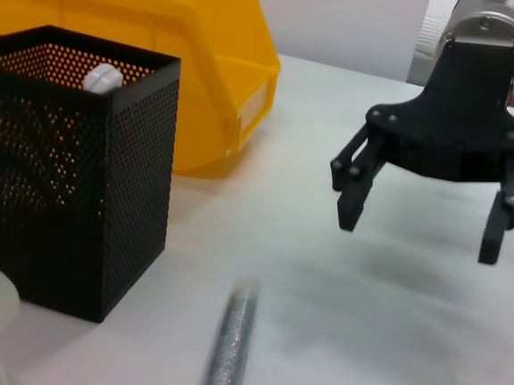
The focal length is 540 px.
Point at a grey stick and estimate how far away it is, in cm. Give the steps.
Position in the image: (225, 357)
Endpoints: (212, 352), (246, 361)
Size in the image = √((246 - 212)² + (361 - 352)²) = 35 px
Actual size ≈ 1.5 cm
Depth = focal length × actual size / size in the image = 540 × 1.5 / 35 = 23.1 cm
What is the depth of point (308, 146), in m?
0.492
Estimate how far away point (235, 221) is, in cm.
35.6
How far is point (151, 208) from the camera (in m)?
0.274
